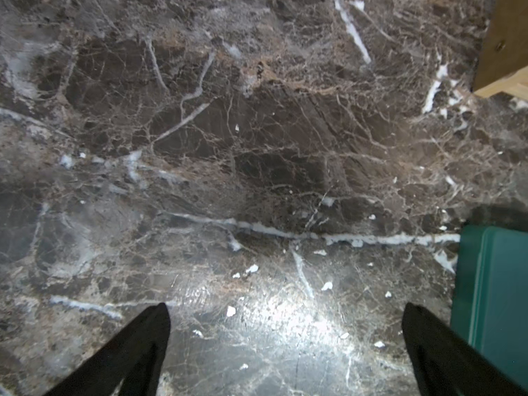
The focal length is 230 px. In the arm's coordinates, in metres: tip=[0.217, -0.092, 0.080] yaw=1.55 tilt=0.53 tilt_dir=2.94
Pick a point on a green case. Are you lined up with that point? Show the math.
Green case: at (519, 272)
Where the gripper would land: (281, 267)
Error right in the image: about 0.157 m
Error up in the image: about -0.002 m
Image right, in the arm's axes = (cos(yaw), sin(yaw)) = (cos(1.55), sin(1.55)) = (0.021, 1.000)
Image up, in the arm's axes = (-sin(yaw), cos(yaw)) = (-1.000, 0.021)
Move = error right * image right + error up * image up = 0.157 * (0.021, 1.000) + (-0.002) * (-1.000, 0.021) = (0.005, 0.157) m
Target = tip + move = (0.217, -0.092) + (0.005, 0.157) = (0.222, 0.065) m
Length of the move = sqrt(0.005^2 + 0.157^2) = 0.157 m
Lined up (within 0.02 m)? 0.157 >= 0.02, so no
